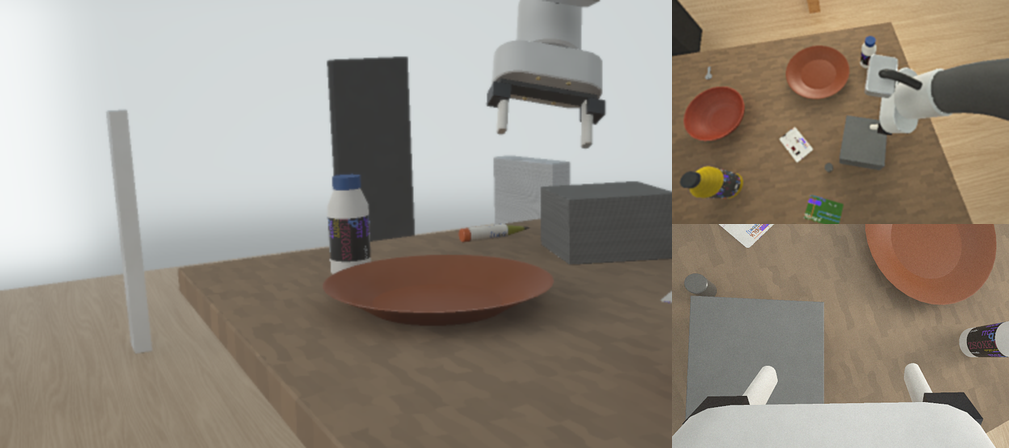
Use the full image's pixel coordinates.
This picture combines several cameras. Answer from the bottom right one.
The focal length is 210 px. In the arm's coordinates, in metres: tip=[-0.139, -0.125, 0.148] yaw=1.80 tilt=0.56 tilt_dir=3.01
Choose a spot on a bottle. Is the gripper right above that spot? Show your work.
Bottle: pixel (999, 339)
Spot straight below the gripper: (825, 366)
Offset right in the picture ≈ 0.197 m
Offset up in the picture ≈ 0.029 m
Picture right, in the arm's axes = (cos(yaw), sin(yaw)) = (cos(1.80), sin(1.80)) = (-0.227, 0.974)
Picture up, in the arm's axes = (-sin(yaw), cos(yaw)) = (-0.974, -0.227)
Move = offset right × picture right + offset up × picture up = 0.197 × (-0.227, 0.974) + 0.029 × (-0.974, -0.227) = (-0.073, 0.185) m
New position = tip + move = (-0.139, -0.125) + (-0.073, 0.185) = (-0.212, 0.060) m
Distance to move = √((-0.073)² + 0.185²) = 0.199 m
Lined up (within 0.02 m)? 0.199 ≥ 0.02, so no
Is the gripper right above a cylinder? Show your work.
Cylinder: pixel (700, 285)
Spot straight below the gripper: (825, 366)
Offset right in the picture ≈ -0.130 m
Offset up in the picture ≈ 0.088 m
Picture right, in the arm's axes = (cos(yaw), sin(yaw)) = (cos(1.80), sin(1.80)) = (-0.227, 0.974)
Picture up, in the arm's axes = (-sin(yaw), cos(yaw)) = (-0.974, -0.227)
Move = offset right × picture right + offset up × picture up = -0.130 × (-0.227, 0.974) + 0.088 × (-0.974, -0.227) = (-0.056, -0.147) m
New position = tip + move = (-0.139, -0.125) + (-0.056, -0.147) = (-0.195, -0.272) m
Distance to move = √((-0.056)² + (-0.147)²) = 0.157 m
Lined up (within 0.02 m)? 0.157 ≥ 0.02, so no
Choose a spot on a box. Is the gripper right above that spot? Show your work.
Box: pixel (752, 344)
Spot straight below the gripper: (825, 366)
Offset right in the picture ≈ -0.069 m
Offset up in the picture ≈ 0.023 m
Picture right, in the arm's axes = (cos(yaw), sin(yaw)) = (cos(1.80), sin(1.80)) = (-0.227, 0.974)
Picture up, in the arm's axes = (-sin(yaw), cos(yaw)) = (-0.974, -0.227)
Move = offset right × picture right + offset up × picture up = -0.069 × (-0.227, 0.974) + 0.023 × (-0.974, -0.227) = (-0.007, -0.072) m
New position = tip + move = (-0.139, -0.125) + (-0.007, -0.072) = (-0.146, -0.197) m
Distance to move = √((-0.007)² + (-0.072)²) = 0.072 m
Lined up (within 0.02 m)? 0.072 ≥ 0.02, so no
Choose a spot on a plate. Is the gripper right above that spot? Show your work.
Plate: pixel (933, 250)
Spot straight below the gripper: (825, 366)
Offset right in the picture ≈ 0.157 m
Offset up in the picture ≈ 0.165 m
Picture right, in the arm's axes = (cos(yaw), sin(yaw)) = (cos(1.80), sin(1.80)) = (-0.227, 0.974)
Picture up, in the arm's axes = (-sin(yaw), cos(yaw)) = (-0.974, -0.227)
Move = offset right × picture right + offset up × picture up = 0.157 × (-0.227, 0.974) + 0.165 × (-0.974, -0.227) = (-0.196, 0.115) m
New position = tip + move = (-0.139, -0.125) + (-0.196, 0.115) = (-0.335, -0.010) m
Distance to move = √((-0.196)² + 0.115²) = 0.227 m
Lined up (within 0.02 m)? 0.227 ≥ 0.02, so no
